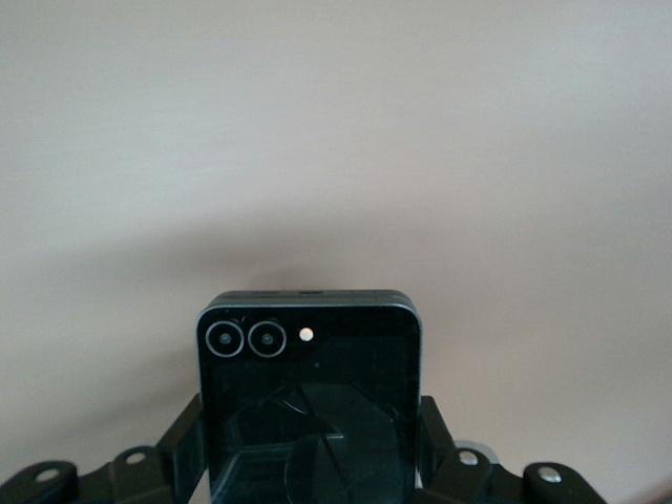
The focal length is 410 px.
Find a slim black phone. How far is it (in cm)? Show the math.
Pixel: (311, 372)
Edges: (201, 396), (419, 396)
Size in pixels = 419 − 201 = 218 px
Real size ≈ 7.4 cm
Depth = focal length × real size / size in pixels = 410 × 7.4 / 218 = 13.9 cm
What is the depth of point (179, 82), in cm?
20.4
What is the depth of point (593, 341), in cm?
30.6
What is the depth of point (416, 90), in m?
0.238
